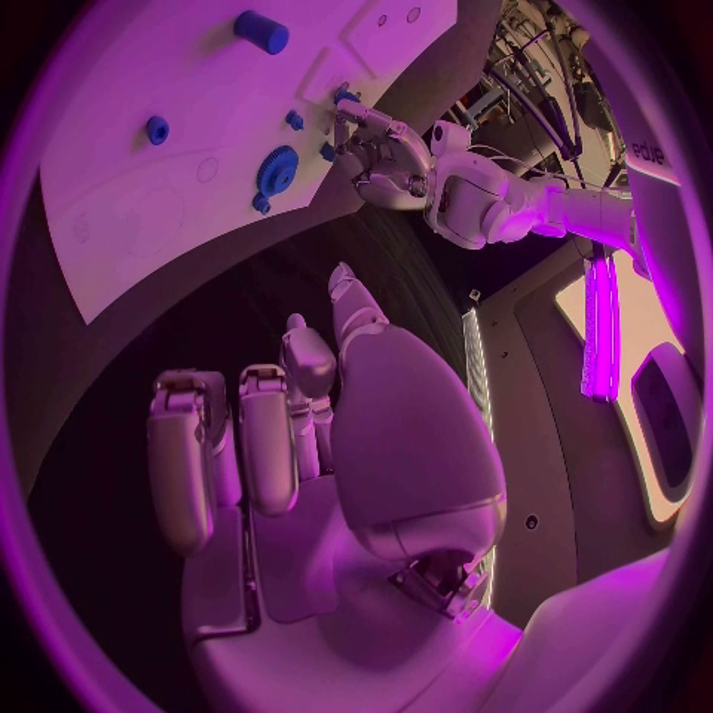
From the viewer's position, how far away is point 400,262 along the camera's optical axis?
1671mm

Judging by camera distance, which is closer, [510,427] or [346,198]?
[346,198]

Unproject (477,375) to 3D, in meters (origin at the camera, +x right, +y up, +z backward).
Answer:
(1.277, -0.152, -1.790)

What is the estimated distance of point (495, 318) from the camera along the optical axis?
2.029 m

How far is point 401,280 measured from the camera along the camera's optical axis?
1542 mm

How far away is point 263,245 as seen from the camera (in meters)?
0.351

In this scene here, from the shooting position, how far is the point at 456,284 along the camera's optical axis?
236.6 centimetres

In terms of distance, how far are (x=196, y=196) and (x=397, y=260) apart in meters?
1.687

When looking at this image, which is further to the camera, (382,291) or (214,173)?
(382,291)

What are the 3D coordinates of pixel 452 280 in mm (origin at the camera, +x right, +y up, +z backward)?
(1322, 801, -2360)

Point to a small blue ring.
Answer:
(156, 131)

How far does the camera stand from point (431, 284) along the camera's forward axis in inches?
84.87

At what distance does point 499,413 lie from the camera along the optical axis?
54.08 inches

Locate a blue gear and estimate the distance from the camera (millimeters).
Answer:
[275,174], 193 millimeters

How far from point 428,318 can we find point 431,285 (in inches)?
24.06

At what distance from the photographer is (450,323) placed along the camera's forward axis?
218.9cm

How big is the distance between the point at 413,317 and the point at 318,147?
1.335 meters

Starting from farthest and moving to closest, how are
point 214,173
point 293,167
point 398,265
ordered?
point 398,265 > point 293,167 > point 214,173

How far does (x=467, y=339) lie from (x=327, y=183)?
2.349 m

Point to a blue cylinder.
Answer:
[262,28]
